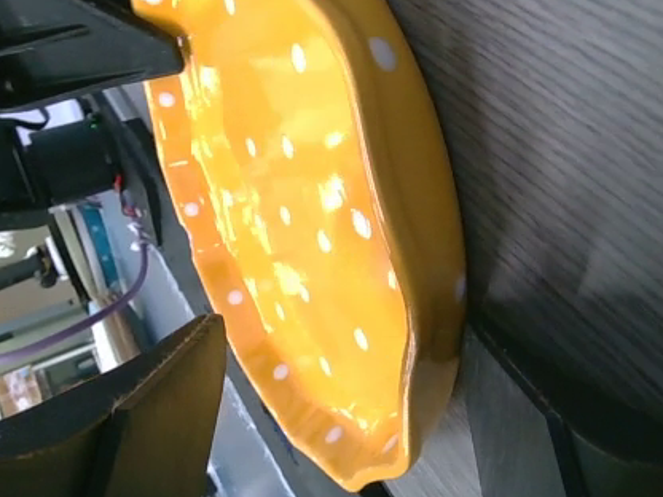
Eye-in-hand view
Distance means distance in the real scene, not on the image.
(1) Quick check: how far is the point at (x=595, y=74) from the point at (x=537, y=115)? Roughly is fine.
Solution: 15 millimeters
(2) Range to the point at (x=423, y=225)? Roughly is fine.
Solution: 124 millimeters
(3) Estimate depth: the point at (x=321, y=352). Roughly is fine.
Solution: 215 millimeters
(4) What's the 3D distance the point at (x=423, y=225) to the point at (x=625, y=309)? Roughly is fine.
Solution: 40 millimeters
